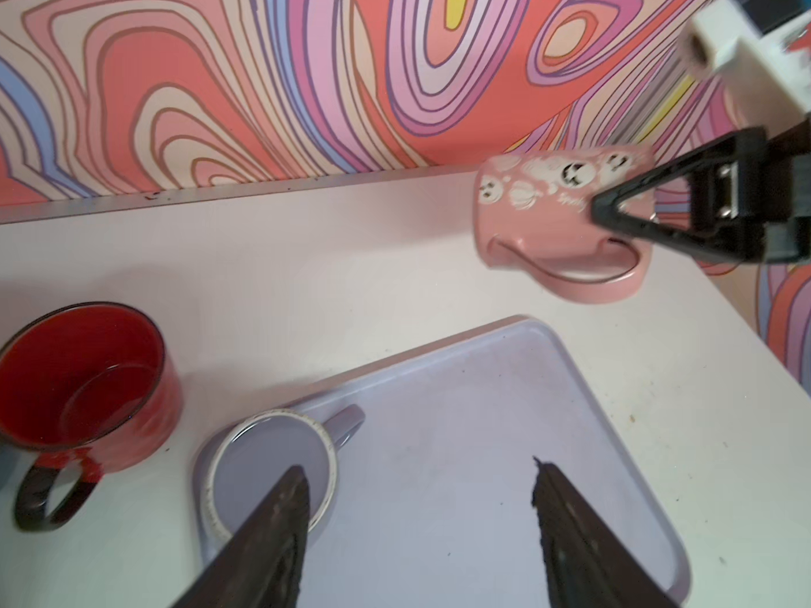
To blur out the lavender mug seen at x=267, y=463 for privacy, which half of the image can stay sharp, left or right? right
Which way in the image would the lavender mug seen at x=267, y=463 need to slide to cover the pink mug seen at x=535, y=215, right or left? right
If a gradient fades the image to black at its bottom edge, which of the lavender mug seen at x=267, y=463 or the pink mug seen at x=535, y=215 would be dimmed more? the lavender mug
